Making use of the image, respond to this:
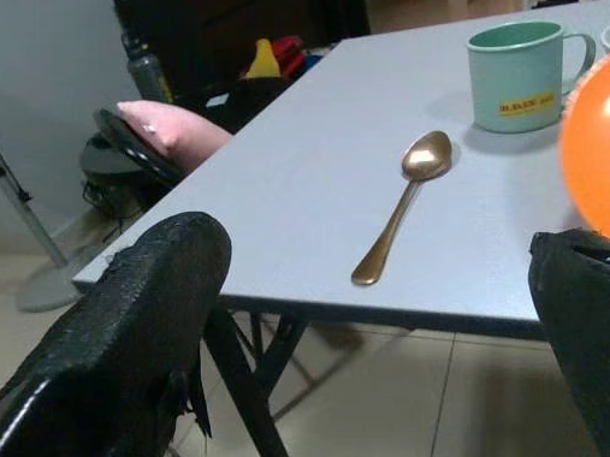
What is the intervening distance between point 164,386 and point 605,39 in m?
0.458

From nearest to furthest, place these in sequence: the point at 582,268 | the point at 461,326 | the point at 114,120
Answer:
the point at 582,268
the point at 461,326
the point at 114,120

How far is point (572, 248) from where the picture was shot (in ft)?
0.268

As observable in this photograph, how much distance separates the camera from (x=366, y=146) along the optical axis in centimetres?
48.6

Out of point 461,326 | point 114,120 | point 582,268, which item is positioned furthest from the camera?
point 114,120

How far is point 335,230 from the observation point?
37.9cm

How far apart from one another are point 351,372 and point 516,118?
2.637ft

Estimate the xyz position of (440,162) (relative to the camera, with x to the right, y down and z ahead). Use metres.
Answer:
(0.112, -0.054, 0.399)

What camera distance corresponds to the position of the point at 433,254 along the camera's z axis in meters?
0.323

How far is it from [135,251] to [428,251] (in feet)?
0.890

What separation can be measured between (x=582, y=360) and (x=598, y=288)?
0.014m

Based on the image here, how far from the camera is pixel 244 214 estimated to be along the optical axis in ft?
1.446

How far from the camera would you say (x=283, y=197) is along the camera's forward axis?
0.446 metres

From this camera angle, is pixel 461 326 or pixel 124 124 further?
pixel 124 124

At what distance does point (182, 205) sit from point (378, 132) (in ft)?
0.689

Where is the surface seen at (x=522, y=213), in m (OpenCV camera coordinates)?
(0.150, -0.010, 0.330)

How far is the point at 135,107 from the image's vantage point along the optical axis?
0.932 m

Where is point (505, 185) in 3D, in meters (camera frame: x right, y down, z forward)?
(0.152, -0.032, 0.363)

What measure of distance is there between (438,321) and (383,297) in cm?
3.7

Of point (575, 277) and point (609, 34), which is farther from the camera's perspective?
point (609, 34)

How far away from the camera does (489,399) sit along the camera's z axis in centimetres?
94.4

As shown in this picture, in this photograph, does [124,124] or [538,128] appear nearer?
[538,128]

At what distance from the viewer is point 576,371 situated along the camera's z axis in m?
0.081
